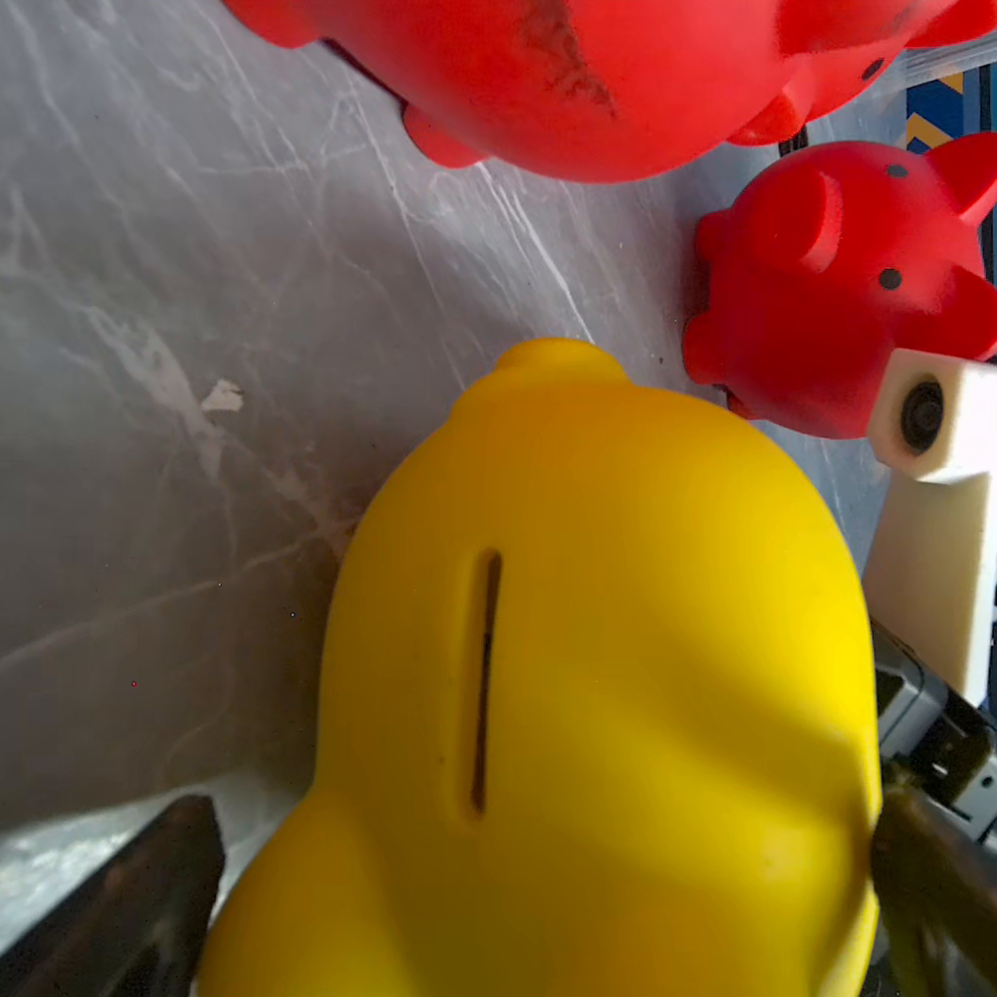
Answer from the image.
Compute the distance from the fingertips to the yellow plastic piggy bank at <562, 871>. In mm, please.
17 millimeters

